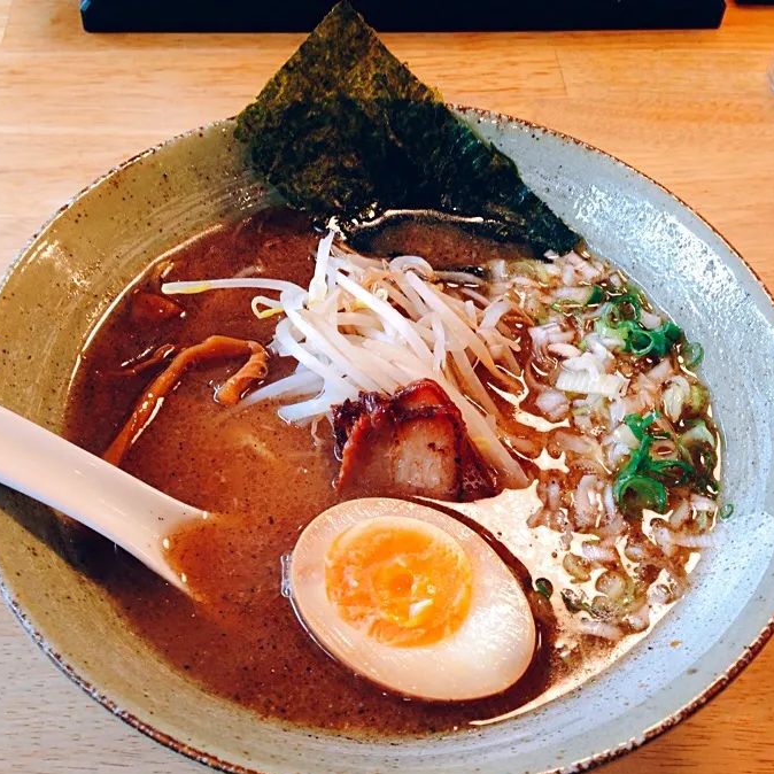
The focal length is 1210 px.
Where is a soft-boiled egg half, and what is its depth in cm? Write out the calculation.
Location: (412, 601)
Edges: (300, 539), (527, 665)
Size in the image = √((527 - 300)² + (665 - 539)²) = 260 px
True size ≈ 6.5 cm
Distance = focal length · true size / size in the image = 1210 · 6.5 / 260 = 30.2 cm
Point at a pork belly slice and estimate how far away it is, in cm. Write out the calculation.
Location: (408, 447)
Edges: (334, 425), (490, 474)
Size in the image = √((490 - 334)² + (474 - 425)²) = 164 px
True size ≈ 4.5 cm
Distance = focal length · true size / size in the image = 1210 · 4.5 / 164 = 33.2 cm
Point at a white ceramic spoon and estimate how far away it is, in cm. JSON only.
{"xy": [53, 474], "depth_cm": 29.4}
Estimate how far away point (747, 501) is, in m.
0.319
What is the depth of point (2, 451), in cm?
28.6
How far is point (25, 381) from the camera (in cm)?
32.6
